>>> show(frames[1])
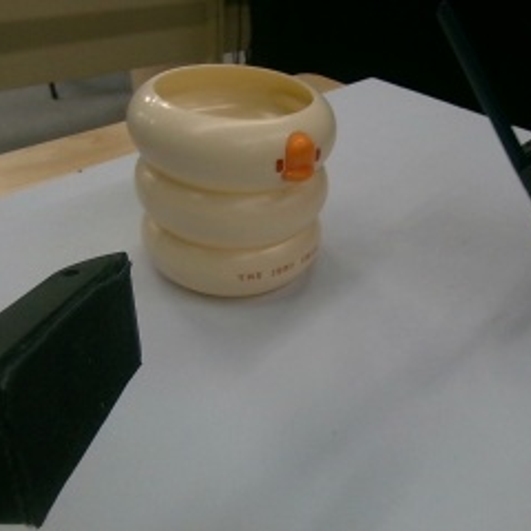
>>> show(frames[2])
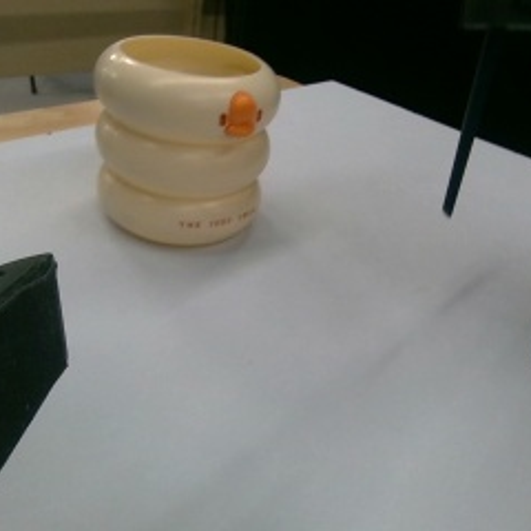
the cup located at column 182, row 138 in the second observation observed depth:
24 cm
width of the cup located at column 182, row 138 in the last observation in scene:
10 cm
